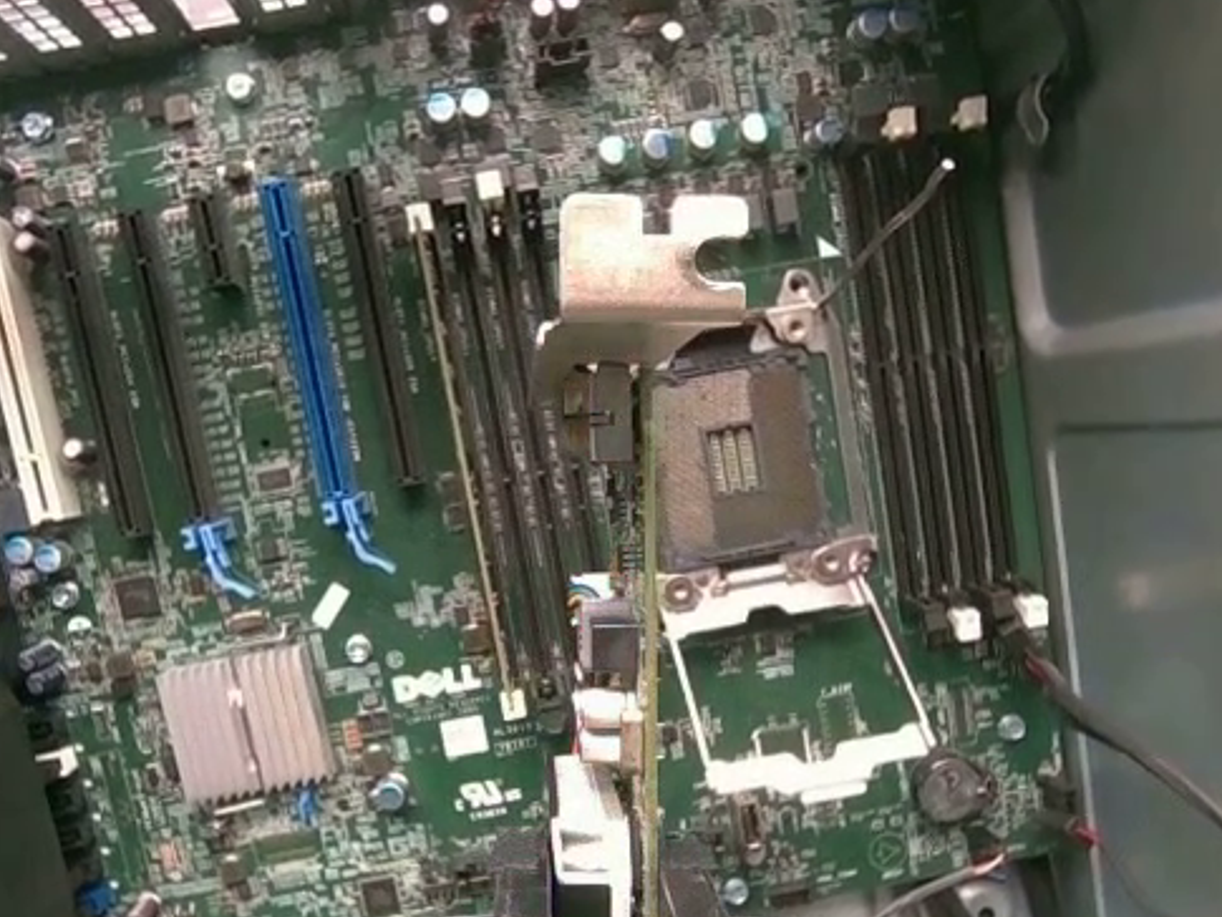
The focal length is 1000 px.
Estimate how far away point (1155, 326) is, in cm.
24.1
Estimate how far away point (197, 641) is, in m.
0.296
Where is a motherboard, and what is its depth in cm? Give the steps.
Location: (328, 563)
Endpoints: (2, 554), (1014, 360)
Span in the image = √((1014 − 2)² + (554 − 360)²) = 1030 px
Physical span ≈ 30.3 cm
Distance = focal length × physical span / span in the image = 1000 × 30.3 / 1030 = 29.4 cm
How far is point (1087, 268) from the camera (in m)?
0.265
